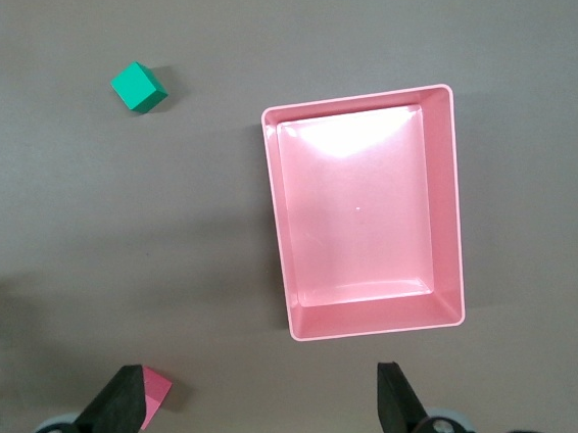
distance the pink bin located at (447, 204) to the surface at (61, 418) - 763 mm
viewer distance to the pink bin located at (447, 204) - 543 mm
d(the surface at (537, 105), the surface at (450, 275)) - 282 mm
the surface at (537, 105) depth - 582 mm
